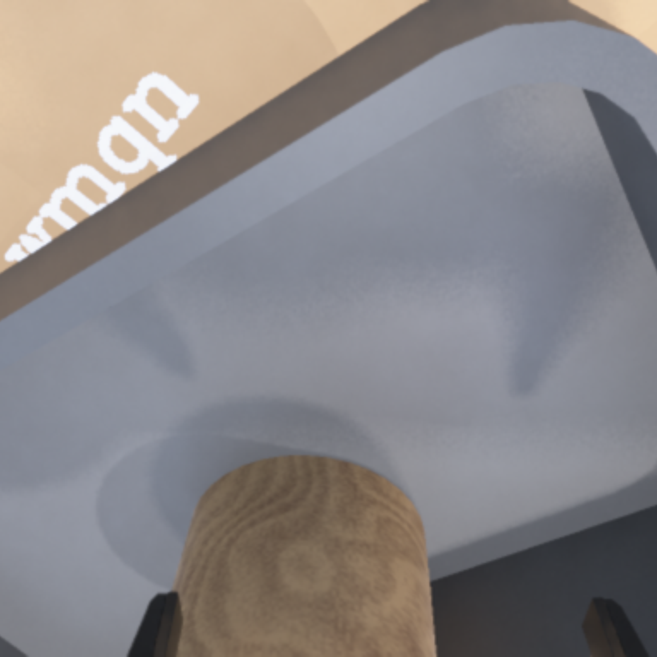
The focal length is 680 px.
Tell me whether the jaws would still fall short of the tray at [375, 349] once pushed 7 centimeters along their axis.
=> Nope
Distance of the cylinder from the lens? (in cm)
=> 12.3 centimeters
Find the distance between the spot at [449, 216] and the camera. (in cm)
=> 11.6 centimeters
